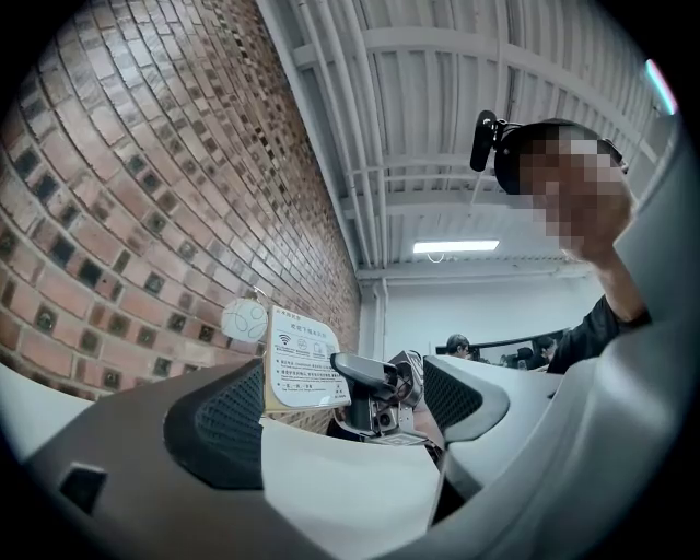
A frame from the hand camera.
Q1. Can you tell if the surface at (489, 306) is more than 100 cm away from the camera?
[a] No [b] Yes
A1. [b]

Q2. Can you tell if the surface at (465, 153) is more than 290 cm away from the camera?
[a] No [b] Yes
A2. [a]

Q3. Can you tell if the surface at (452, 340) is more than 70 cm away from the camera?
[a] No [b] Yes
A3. [b]

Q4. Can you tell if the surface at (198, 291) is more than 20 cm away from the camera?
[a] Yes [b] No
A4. [a]

